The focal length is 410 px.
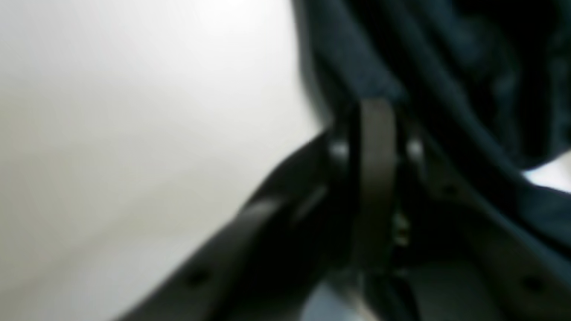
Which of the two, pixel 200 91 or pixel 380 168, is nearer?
pixel 380 168

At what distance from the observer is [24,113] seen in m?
0.11

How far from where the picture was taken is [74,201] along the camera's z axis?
0.11 meters

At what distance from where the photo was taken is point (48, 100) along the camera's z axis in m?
0.11

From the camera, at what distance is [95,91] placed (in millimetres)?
114

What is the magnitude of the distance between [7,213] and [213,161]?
4.8 cm

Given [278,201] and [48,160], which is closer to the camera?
[278,201]

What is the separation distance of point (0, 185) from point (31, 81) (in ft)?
0.09

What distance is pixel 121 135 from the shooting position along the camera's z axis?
0.380 ft

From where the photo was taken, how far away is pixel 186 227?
0.12 m

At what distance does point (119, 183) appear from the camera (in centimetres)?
11.6

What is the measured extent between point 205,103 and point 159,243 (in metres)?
0.04

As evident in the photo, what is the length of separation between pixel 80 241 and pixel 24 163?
23mm

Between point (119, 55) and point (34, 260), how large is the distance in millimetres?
55

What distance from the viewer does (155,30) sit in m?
0.12

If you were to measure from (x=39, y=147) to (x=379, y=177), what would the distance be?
84 millimetres

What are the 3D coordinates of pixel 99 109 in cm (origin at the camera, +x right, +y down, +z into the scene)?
(-4.6, -1.3, 11.4)

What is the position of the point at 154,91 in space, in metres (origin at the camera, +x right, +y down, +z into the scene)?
(-0.034, -0.018, 0.117)

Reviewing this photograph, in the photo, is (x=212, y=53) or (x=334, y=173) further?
(x=212, y=53)

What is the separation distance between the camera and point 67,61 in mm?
113

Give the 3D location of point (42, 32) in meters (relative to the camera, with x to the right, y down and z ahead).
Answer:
(-0.058, -0.032, 0.111)
